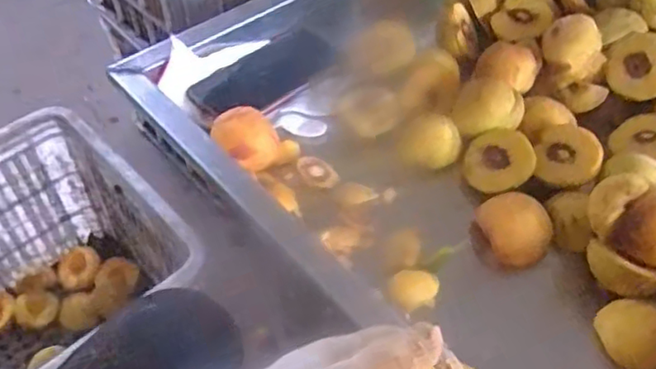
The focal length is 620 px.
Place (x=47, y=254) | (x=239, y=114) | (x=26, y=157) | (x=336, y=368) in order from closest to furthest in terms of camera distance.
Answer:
(x=336, y=368)
(x=239, y=114)
(x=26, y=157)
(x=47, y=254)

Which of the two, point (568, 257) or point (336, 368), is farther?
point (568, 257)

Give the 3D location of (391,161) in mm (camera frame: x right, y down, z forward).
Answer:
(58, -21, 569)

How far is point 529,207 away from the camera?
19.94 inches

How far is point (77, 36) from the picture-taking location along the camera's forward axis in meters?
1.43

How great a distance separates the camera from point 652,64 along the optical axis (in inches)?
22.56

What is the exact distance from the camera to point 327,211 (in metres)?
0.53

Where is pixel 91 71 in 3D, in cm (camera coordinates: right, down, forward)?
(-52.5, -25.0, 137.0)

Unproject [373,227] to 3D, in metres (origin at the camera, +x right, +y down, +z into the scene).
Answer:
(0.038, 0.036, 0.518)

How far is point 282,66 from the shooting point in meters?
0.69

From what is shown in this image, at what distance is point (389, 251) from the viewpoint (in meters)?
0.50

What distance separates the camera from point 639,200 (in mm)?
456

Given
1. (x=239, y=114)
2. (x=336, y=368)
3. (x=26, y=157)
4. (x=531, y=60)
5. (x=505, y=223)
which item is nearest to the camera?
(x=336, y=368)

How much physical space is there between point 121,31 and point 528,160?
27.22 inches

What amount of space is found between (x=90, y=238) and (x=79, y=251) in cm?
4.6

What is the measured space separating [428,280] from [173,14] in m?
0.51

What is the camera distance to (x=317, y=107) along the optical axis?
0.61 metres

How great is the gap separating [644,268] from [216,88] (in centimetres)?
42.9

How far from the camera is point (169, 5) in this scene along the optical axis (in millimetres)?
781

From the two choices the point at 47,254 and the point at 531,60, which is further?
the point at 47,254

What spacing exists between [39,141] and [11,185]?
2.92 inches

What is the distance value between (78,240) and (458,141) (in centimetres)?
66.5

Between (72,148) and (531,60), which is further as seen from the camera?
(72,148)
